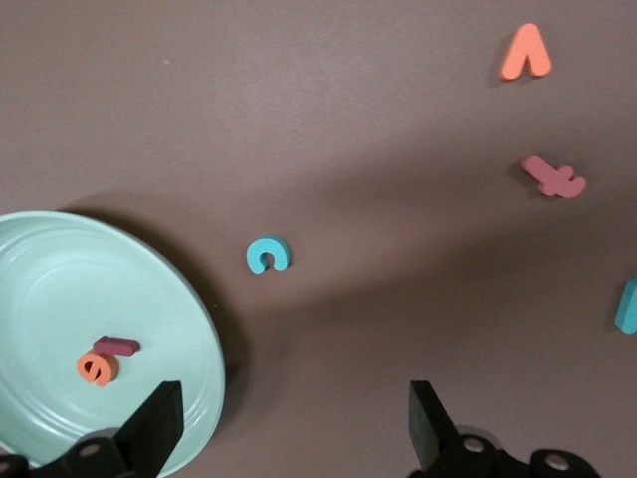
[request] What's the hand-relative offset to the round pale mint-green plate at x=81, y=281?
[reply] 148mm left, 30mm up and 90mm forward
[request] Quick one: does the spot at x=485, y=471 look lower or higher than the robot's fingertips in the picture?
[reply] lower
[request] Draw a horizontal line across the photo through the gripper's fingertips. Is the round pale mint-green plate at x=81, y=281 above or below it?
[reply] above
